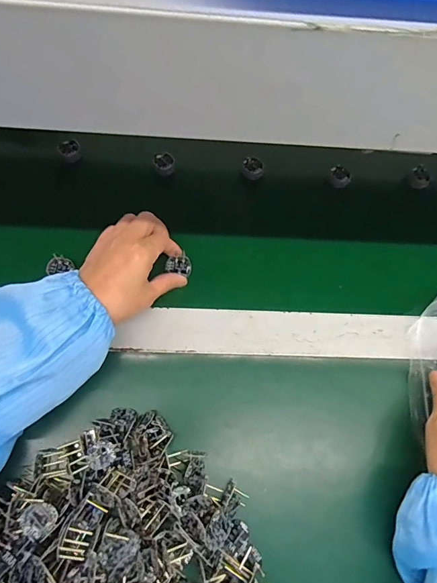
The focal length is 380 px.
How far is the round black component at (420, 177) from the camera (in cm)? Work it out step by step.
Edges: (419, 164), (419, 190)
Actual span ~ 3.3 cm
Apparent span = 190 - 164 = 26 px
Depth = focal length * actual span / apparent span = 380 * 3.3 / 26 = 48.2 cm
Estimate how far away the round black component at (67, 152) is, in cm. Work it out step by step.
Edges: (70, 139), (70, 163)
Actual span ~ 3.0 cm
Apparent span = 163 - 139 = 24 px
Depth = focal length * actual span / apparent span = 380 * 3.0 / 24 = 47.5 cm
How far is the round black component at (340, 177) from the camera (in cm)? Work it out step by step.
Edges: (339, 164), (339, 189)
Actual span ~ 3.2 cm
Apparent span = 189 - 164 = 25 px
Depth = focal length * actual span / apparent span = 380 * 3.2 / 25 = 48.6 cm
